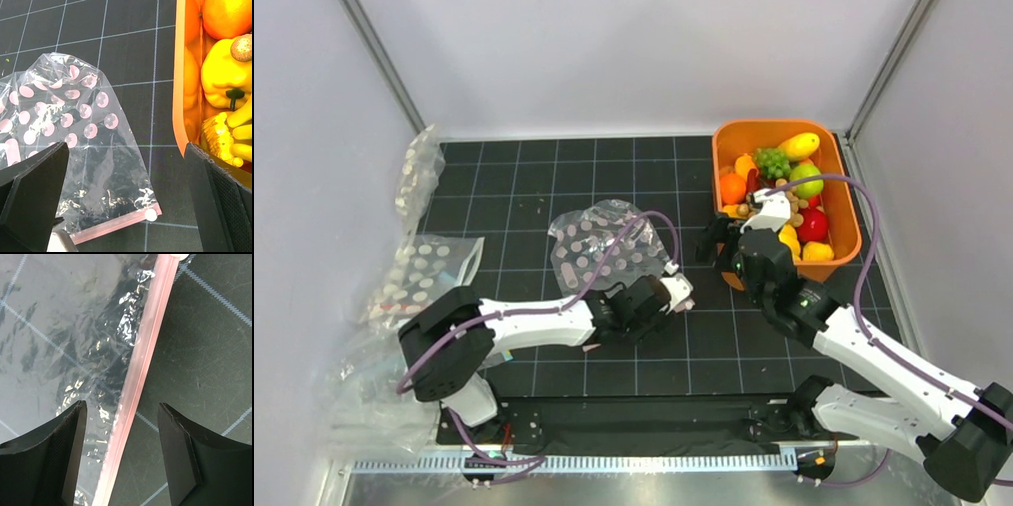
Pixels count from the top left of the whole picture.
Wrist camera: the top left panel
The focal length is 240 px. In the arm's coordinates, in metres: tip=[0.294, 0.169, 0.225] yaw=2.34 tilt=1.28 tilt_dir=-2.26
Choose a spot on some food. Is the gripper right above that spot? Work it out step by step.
Food: pixel (227, 66)
Going straight down, the gripper lands at: (181, 188)
Offset right in the picture ≈ 0.076 m
Offset up in the picture ≈ 0.117 m
Picture right, in the arm's axes = (cos(yaw), sin(yaw)) = (cos(2.34), sin(2.34)) = (-0.696, 0.718)
Picture up, in the arm's axes = (-sin(yaw), cos(yaw)) = (-0.718, -0.696)
Move = offset right · picture right + offset up · picture up = 0.076 · (-0.696, 0.718) + 0.117 · (-0.718, -0.696) = (-0.137, -0.027) m
Goal = tip + move = (0.294, 0.169) + (-0.137, -0.027) = (0.157, 0.142) m
Distance to move = √((-0.137)² + (-0.027)²) = 0.140 m
Lined up (within 0.02 m)? 0.140 ≥ 0.02, so no
